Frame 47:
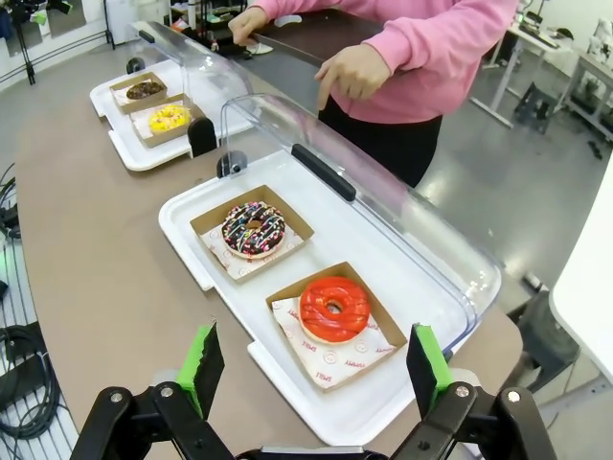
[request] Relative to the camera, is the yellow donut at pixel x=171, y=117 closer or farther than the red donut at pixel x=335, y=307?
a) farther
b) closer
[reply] a
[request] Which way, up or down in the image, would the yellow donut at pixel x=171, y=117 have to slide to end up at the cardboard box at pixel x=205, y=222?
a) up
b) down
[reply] b
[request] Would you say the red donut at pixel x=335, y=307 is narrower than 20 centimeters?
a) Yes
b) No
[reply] a
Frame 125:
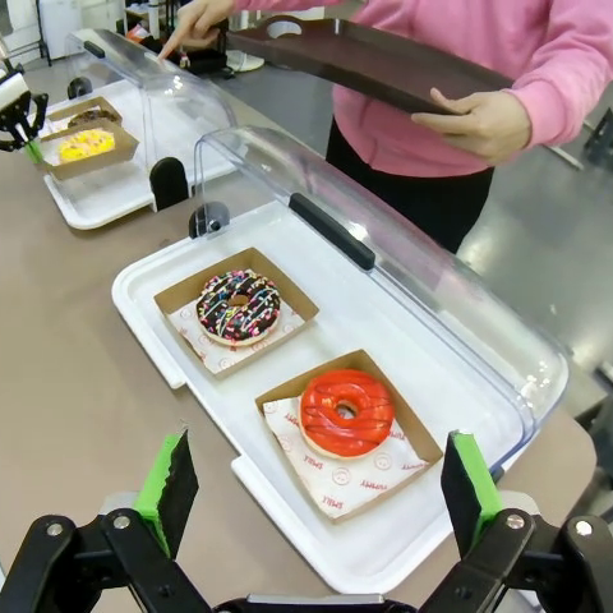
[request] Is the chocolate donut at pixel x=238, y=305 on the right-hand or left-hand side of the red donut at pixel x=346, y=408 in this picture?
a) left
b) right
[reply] a
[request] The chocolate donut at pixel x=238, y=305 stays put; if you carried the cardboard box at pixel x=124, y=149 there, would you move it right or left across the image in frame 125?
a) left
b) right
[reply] b
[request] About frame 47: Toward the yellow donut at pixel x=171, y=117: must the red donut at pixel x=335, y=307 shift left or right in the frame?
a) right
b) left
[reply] b
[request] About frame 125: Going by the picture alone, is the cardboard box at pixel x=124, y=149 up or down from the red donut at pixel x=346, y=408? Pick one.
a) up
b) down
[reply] a
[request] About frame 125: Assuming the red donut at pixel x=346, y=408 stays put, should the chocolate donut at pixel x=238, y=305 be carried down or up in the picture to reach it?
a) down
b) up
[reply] a
